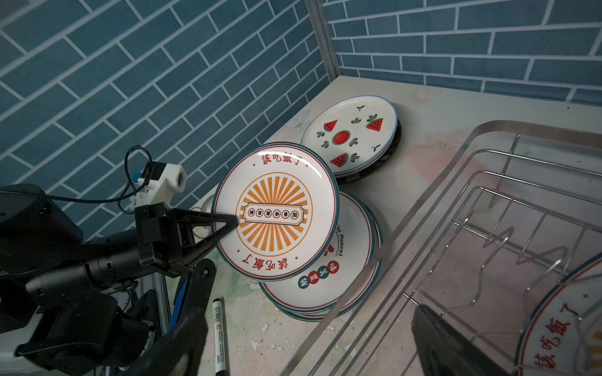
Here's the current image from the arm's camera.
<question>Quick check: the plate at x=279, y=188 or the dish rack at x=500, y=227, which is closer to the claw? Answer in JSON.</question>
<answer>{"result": "plate"}</answer>
